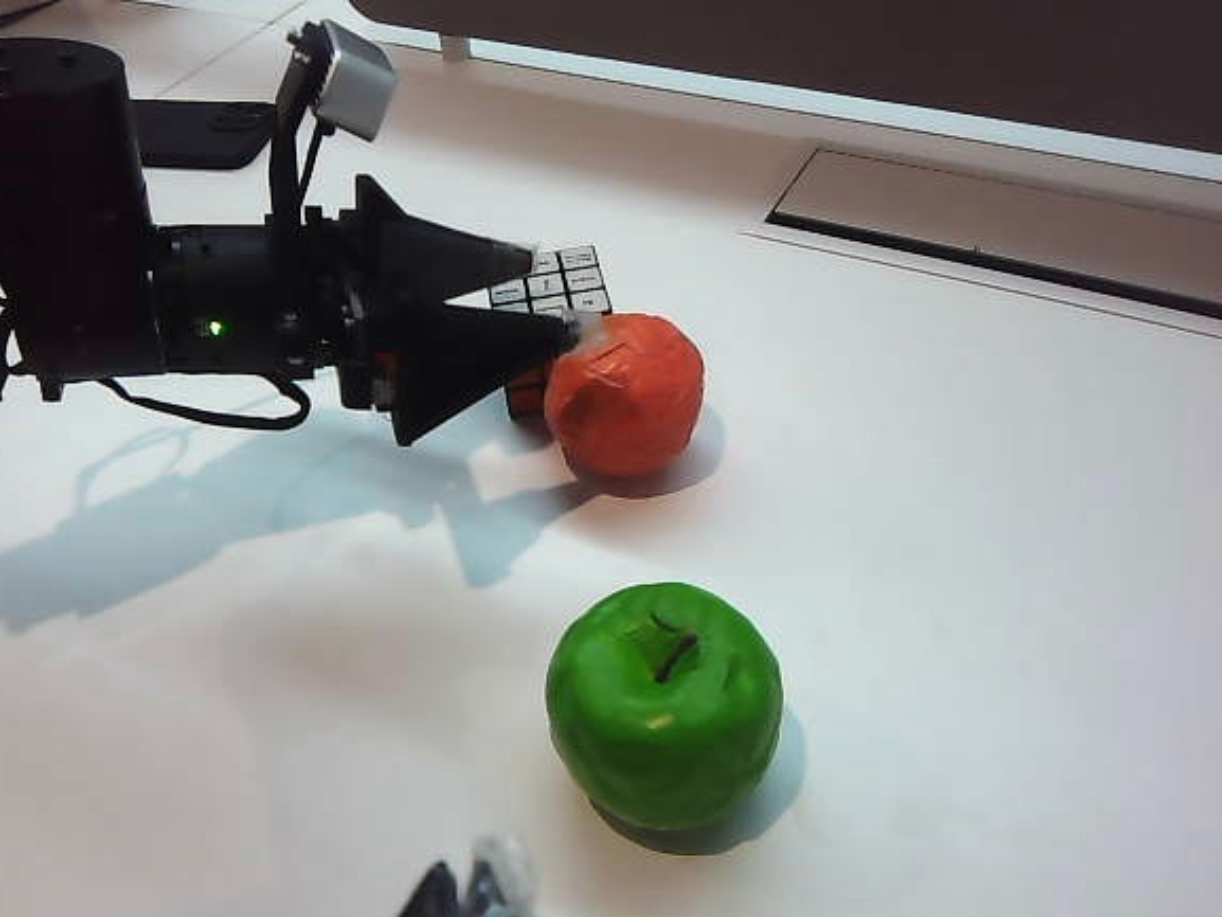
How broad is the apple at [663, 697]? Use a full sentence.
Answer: From the image, the width of the apple at [663, 697] is estimated at 7.8 centimetres.
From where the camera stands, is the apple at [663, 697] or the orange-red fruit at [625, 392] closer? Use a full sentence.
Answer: Between the orange-red fruit at [625, 392] and the apple at [663, 697], the nearer to the camera turns out to be the apple.
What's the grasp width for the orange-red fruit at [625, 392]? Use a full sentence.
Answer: To fit around the orange-red fruit at [625, 392], the fingers should spread 7.1 centimetres.
